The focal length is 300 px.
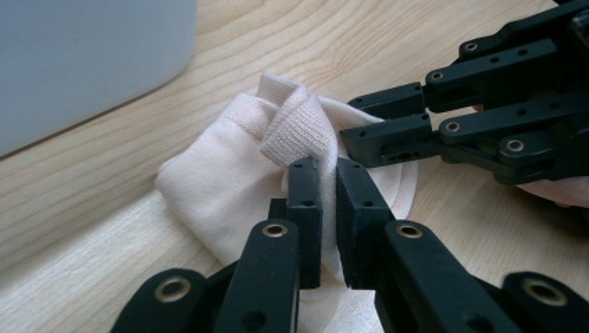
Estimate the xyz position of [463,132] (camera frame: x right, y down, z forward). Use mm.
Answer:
(65, -13, 115)

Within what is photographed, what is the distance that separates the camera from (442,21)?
0.26 metres

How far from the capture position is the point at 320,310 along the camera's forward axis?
0.328ft

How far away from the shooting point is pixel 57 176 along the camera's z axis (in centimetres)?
11.5

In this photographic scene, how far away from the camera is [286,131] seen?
0.10 m

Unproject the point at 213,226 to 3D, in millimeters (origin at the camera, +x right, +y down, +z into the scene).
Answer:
(-25, 19, 94)

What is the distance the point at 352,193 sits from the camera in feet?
0.27

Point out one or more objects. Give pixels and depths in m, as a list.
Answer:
- cloth [229,181]: 0.097 m

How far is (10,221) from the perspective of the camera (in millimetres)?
105

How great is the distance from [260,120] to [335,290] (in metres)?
0.07

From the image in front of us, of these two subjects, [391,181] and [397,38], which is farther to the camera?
[397,38]

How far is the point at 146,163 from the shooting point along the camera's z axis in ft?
0.42

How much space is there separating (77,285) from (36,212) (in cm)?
3.1

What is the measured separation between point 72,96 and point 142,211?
0.163 ft

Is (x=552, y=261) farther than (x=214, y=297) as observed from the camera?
Yes

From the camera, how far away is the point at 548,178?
0.11 m

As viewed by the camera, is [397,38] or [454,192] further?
[397,38]

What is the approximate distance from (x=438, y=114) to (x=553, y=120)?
92 millimetres
